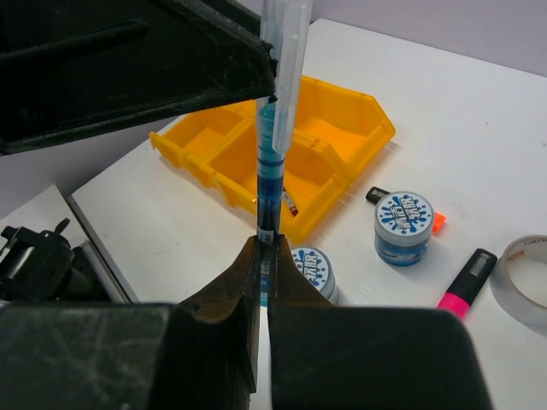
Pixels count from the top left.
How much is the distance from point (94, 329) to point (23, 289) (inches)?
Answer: It's about 16.5 in.
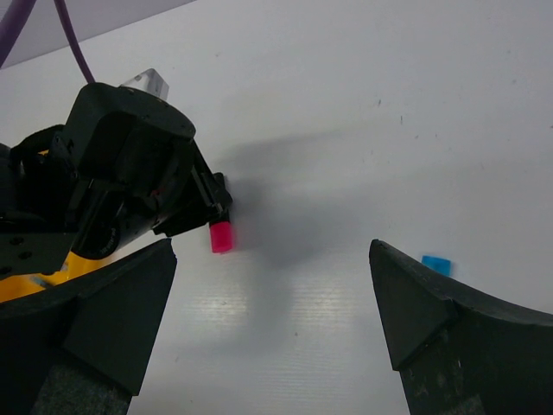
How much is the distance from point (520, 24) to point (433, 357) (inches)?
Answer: It's about 17.6 in.
